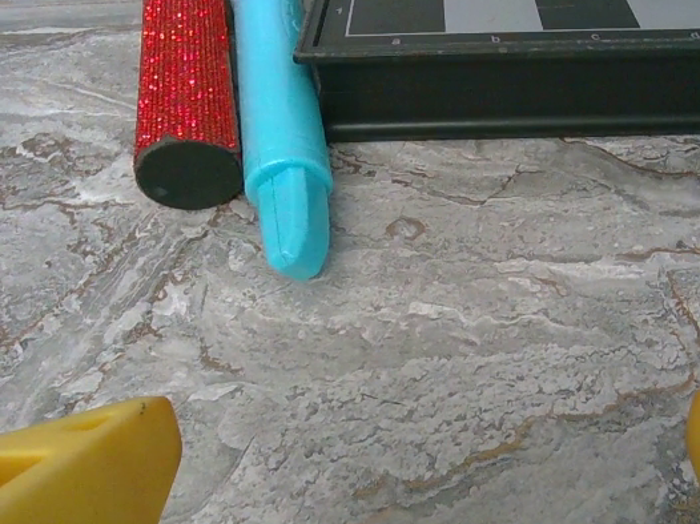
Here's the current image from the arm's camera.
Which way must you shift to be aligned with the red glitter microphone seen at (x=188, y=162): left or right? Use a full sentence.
In the photo, the red glitter microphone is found to the left of the gripper.
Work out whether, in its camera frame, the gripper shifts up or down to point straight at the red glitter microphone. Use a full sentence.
In my own camera frame, to point at the red glitter microphone I have to go up.
